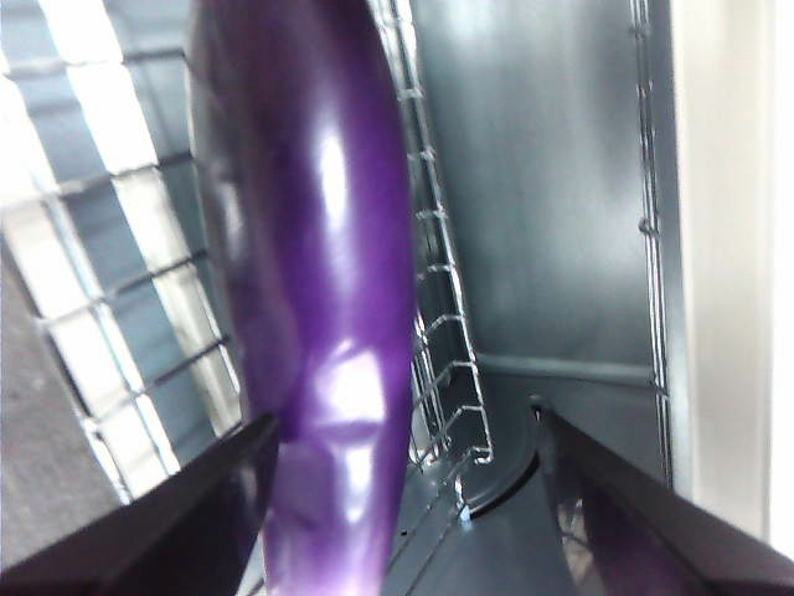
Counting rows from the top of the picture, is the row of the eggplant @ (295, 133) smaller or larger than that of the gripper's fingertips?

Smaller.

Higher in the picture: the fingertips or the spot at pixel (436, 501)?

The fingertips.

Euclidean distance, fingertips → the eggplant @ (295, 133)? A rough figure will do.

3 inches.

